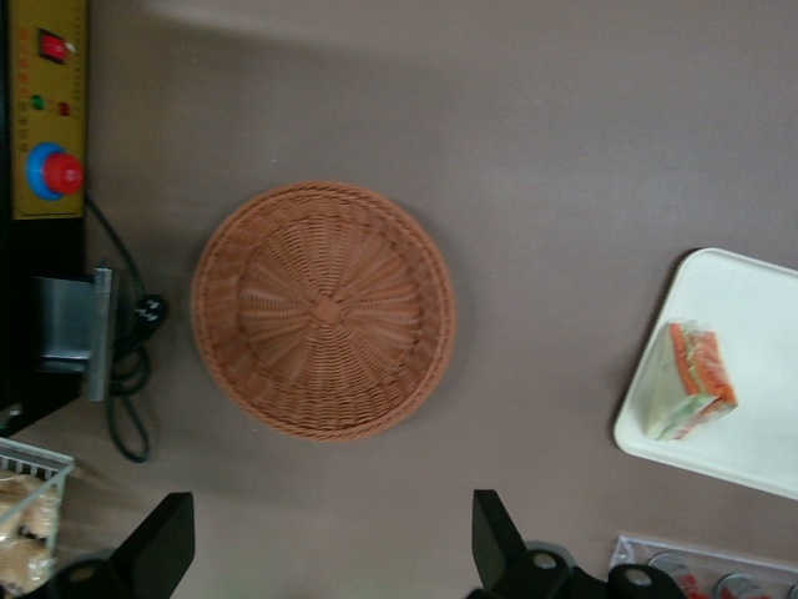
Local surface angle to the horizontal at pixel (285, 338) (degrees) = 2
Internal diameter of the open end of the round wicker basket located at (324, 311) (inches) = 11
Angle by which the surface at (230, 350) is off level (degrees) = 54
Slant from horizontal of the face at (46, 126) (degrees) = 89
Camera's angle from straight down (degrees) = 12
